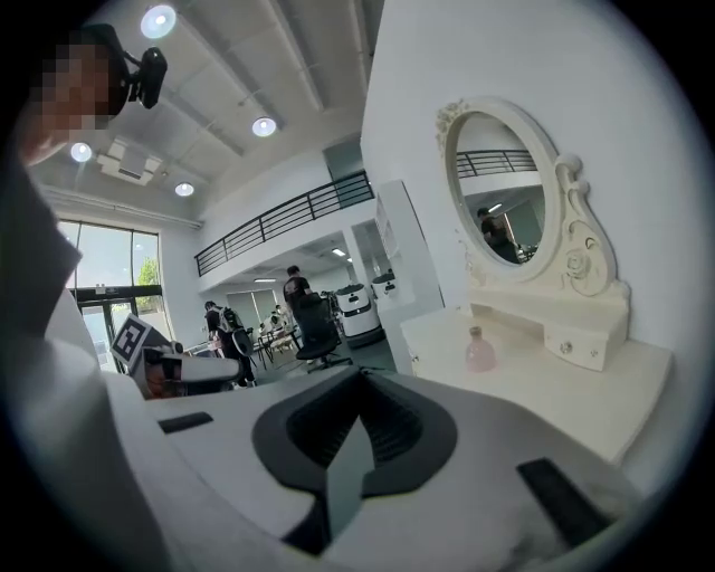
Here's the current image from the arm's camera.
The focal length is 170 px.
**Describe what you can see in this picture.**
A gripper is in front of a cream dressing table with a mirror and a small pink bottle, in a bright, high-ceilinged room with people, a black office chair and a railed balcony in the background.

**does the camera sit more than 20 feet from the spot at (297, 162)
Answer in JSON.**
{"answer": false}

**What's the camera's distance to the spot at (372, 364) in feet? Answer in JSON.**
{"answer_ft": 6.8}

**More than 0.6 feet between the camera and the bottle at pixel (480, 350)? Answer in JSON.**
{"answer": true}

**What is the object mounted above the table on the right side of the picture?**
It is an oval mirror in an ornate cream-coloured frame.

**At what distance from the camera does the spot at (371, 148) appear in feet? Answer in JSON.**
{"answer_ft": 7.0}

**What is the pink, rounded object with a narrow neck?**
It is a small bottle.

